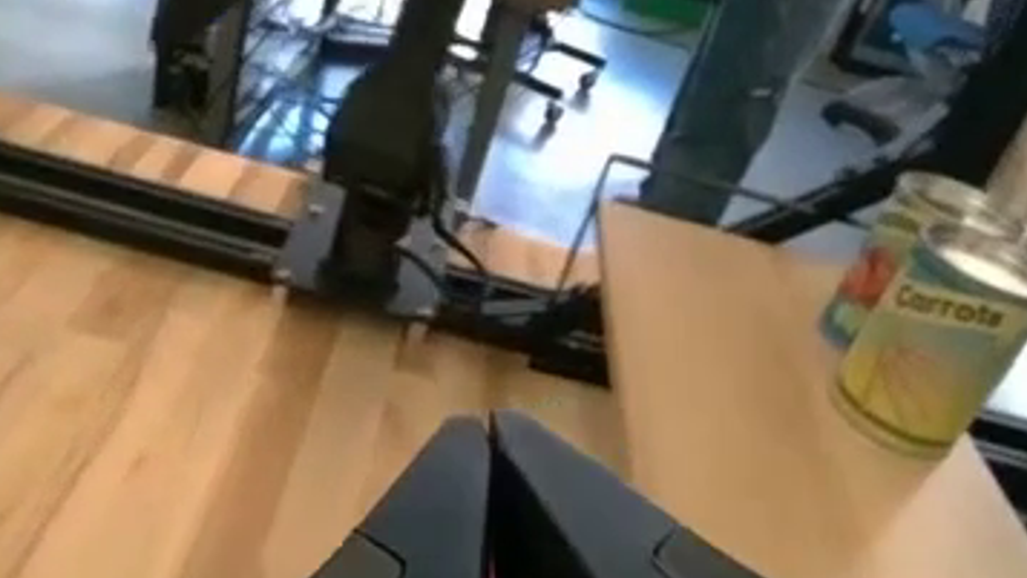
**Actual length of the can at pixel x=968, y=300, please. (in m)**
0.113 metres

